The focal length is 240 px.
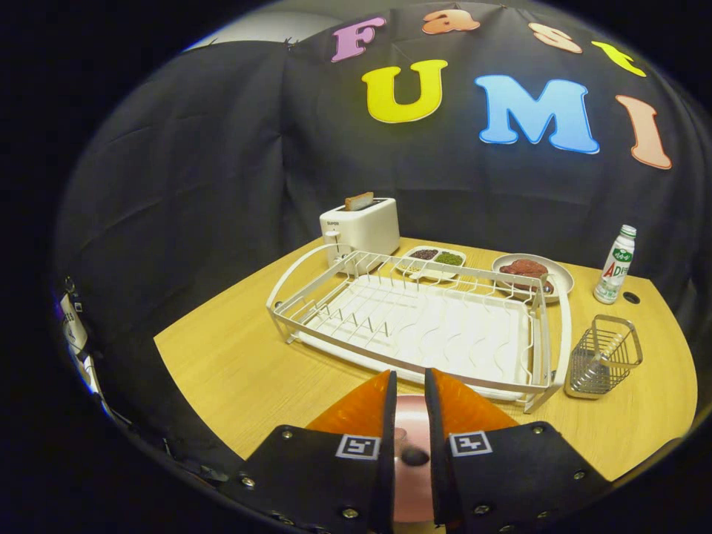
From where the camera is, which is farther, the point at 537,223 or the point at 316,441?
the point at 537,223

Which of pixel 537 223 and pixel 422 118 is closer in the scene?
pixel 537 223

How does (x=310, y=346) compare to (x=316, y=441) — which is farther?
(x=310, y=346)

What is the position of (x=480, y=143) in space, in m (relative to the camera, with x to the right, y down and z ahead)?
(0.331, -0.416, 0.543)

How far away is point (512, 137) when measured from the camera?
0.48 m

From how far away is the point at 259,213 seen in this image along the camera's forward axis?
3.022 feet

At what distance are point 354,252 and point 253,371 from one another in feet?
1.15

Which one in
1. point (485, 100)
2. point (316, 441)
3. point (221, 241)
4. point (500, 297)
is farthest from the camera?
point (221, 241)

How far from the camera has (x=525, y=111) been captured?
41.0 cm

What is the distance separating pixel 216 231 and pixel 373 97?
2.550 feet

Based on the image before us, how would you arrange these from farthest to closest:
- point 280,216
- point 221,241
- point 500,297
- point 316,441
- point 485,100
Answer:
point 280,216, point 221,241, point 485,100, point 500,297, point 316,441

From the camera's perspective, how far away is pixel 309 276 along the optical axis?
24.69 inches

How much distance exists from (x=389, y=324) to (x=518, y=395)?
0.806ft

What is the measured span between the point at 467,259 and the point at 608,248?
463 millimetres

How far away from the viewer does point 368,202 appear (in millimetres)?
636

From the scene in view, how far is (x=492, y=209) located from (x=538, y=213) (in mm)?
143

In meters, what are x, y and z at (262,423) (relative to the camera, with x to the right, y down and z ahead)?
(-0.137, 0.223, 0.232)

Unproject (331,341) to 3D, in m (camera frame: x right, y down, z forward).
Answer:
(-0.035, 0.108, 0.300)

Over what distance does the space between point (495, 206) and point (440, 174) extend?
0.20 m

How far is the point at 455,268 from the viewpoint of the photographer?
1.367ft

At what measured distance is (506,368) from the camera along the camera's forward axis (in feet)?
0.83

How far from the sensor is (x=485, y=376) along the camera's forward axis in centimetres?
25.3

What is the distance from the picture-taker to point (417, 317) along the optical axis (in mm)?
403
